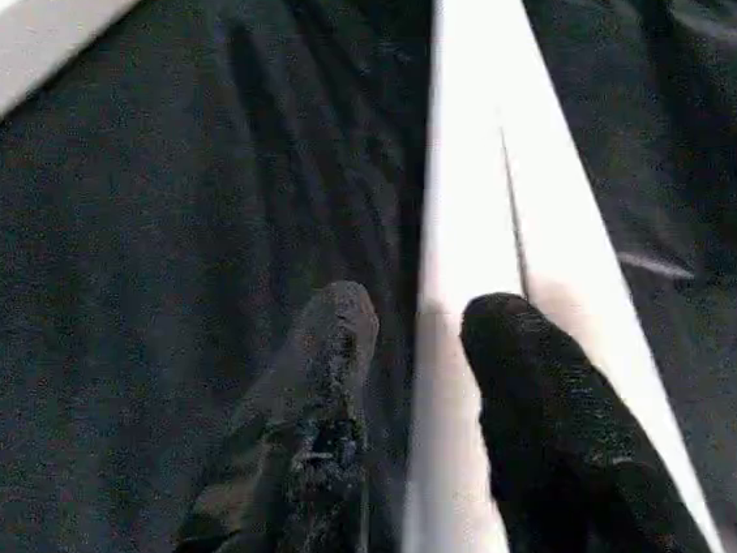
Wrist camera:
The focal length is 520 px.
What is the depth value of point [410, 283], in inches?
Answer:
8.0 inches
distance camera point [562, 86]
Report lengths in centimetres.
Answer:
29.2 centimetres
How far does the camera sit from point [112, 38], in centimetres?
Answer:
26.1 centimetres
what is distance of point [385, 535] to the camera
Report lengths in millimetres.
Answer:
149 millimetres
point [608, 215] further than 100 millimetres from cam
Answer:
yep
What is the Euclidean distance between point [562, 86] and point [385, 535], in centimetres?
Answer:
25.8 centimetres
